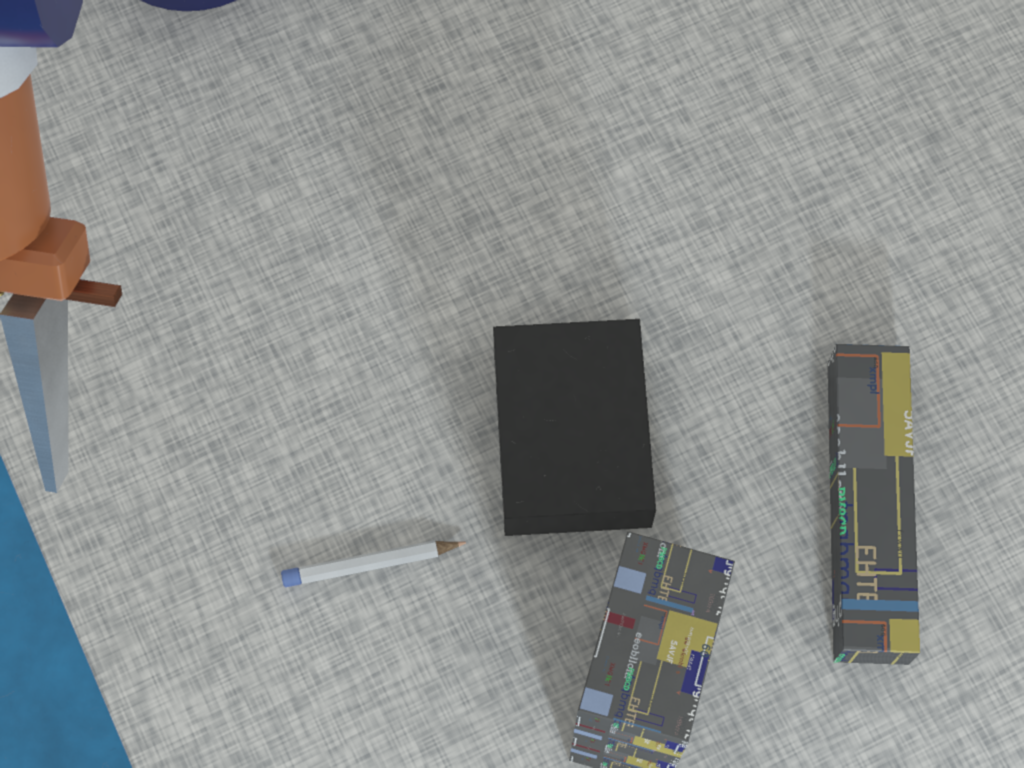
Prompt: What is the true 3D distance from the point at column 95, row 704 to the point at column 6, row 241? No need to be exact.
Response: 4 ft.

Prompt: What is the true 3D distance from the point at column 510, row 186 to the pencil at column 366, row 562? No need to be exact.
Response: 1 ft.

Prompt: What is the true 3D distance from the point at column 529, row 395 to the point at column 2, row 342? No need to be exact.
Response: 1 ft.

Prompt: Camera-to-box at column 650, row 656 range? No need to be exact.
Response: 3 ft.

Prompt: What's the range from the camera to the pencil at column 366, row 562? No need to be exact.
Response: 4 ft.

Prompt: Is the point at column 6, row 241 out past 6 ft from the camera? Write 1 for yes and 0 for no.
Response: 0

